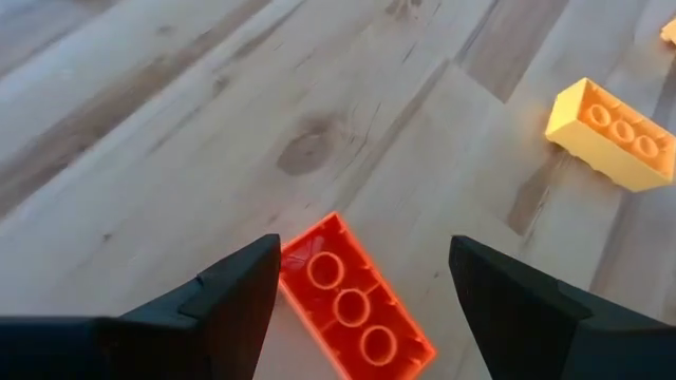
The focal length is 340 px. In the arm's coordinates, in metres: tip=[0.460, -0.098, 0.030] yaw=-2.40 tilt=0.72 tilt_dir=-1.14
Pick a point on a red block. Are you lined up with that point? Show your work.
Red block: at (355, 309)
Going straight down, the gripper lands at: (355, 260)
Gap right in the picture ≈ -0.001 m
Gap up in the picture ≈ -0.017 m
Picture right, in the arm's axes = (cos(yaw), sin(yaw)) = (cos(-2.40), sin(-2.40)) = (-0.737, -0.675)
Picture up, in the arm's axes = (-sin(yaw), cos(yaw)) = (0.675, -0.737)
Move = gap right × picture right + gap up × picture up = -0.001 × (-0.737, -0.675) + (-0.017) × (0.675, -0.737) = (-0.011, 0.013) m
Target = tip + move = (0.460, -0.098) + (-0.011, 0.013) = (0.449, -0.085) m
Length of the move = √((-0.011)² + 0.013²) = 0.017 m
Lined up (within 0.02 m)? 0.017 < 0.02, so yes
